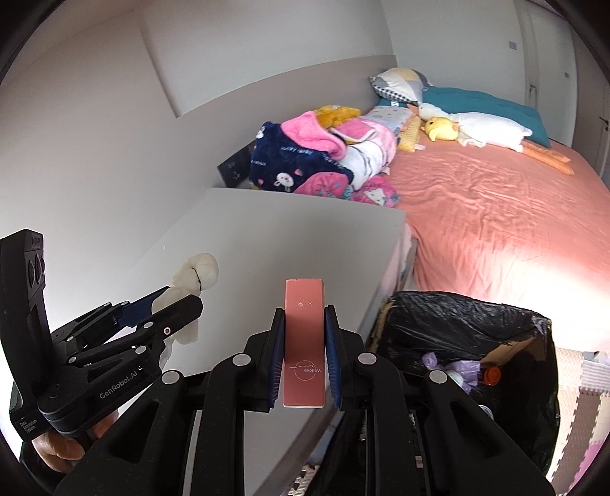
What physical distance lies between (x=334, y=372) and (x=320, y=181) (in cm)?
46.4

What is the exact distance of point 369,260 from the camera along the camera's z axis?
11.61 inches

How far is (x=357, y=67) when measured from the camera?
108.5cm

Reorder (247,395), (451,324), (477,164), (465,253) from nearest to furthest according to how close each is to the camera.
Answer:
1. (247,395)
2. (451,324)
3. (465,253)
4. (477,164)

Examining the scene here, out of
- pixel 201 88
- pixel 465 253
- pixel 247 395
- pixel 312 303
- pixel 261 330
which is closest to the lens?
pixel 247 395

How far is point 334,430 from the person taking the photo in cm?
24.3

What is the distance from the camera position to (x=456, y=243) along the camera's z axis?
632 millimetres

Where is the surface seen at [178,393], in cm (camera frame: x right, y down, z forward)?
(-4.0, 4.3, 5.7)

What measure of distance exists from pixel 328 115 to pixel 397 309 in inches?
24.08

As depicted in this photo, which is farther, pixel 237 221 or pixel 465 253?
pixel 465 253

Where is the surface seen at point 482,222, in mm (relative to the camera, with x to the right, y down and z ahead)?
(604, -116, 625)

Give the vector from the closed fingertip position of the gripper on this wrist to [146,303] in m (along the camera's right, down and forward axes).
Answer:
(-0.132, 0.002, 0.029)

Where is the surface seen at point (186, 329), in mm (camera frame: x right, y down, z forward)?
(-89, 54, 153)

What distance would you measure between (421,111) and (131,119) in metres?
1.524

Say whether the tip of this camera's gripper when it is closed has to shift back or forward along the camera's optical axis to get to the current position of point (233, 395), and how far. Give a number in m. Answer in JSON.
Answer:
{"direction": "back", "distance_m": 0.070}

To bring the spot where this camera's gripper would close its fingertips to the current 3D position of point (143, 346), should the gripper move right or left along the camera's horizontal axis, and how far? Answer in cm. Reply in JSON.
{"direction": "left", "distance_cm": 8.7}

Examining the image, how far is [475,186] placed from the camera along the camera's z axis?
29.00 inches

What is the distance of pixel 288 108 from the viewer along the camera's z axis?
28.86 inches

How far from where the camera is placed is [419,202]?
0.736m

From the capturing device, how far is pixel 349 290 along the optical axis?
0.895 feet

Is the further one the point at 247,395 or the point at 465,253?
the point at 465,253

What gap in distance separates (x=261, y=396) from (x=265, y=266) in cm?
27.4

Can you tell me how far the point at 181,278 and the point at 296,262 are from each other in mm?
178

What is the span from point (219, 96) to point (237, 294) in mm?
543

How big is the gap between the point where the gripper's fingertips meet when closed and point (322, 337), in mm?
23

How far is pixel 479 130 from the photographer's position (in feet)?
2.978

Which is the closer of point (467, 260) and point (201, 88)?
point (201, 88)
